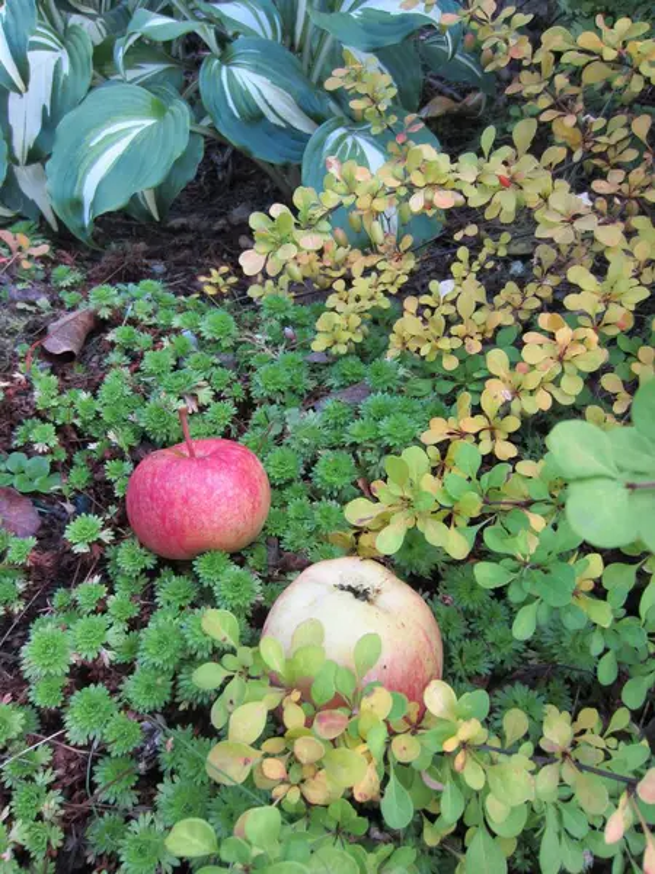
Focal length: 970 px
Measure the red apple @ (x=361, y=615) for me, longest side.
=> I make the red apple @ (x=361, y=615) about 72 mm.
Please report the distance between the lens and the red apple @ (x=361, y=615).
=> 403 mm, roughly.
